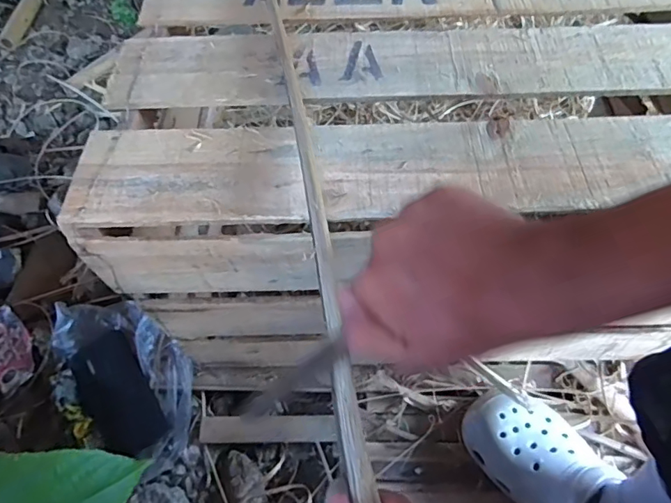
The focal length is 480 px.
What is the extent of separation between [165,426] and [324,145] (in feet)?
1.566

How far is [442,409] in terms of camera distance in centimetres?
63.4

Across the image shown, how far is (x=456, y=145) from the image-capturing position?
388 mm

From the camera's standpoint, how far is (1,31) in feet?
3.139

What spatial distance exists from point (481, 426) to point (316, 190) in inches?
15.73

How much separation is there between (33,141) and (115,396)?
537 millimetres

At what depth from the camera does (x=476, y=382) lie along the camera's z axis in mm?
657

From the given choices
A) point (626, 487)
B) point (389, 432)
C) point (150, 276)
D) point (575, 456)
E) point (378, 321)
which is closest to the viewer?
point (378, 321)

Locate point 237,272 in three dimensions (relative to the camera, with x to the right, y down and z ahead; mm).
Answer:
(-85, 17, 428)

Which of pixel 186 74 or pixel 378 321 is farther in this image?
pixel 186 74

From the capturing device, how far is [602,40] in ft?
1.442

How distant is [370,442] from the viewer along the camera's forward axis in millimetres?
637

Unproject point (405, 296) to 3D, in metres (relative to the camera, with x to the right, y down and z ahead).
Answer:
(0.035, 0.021, 0.242)

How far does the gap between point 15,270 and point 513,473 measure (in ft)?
2.525

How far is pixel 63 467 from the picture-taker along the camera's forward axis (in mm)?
345

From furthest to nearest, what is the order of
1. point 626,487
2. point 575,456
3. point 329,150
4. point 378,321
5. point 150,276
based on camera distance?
point 575,456, point 626,487, point 150,276, point 329,150, point 378,321

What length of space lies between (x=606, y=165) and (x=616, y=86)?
96 mm

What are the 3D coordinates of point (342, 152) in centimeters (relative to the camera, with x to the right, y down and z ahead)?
(0.6, -8.3, 39.2)

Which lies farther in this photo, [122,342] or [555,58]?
[122,342]

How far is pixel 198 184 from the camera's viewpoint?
1.258ft

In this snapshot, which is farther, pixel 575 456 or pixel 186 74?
pixel 575 456

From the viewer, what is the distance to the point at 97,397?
0.672 meters

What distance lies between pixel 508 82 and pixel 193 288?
34.1 cm
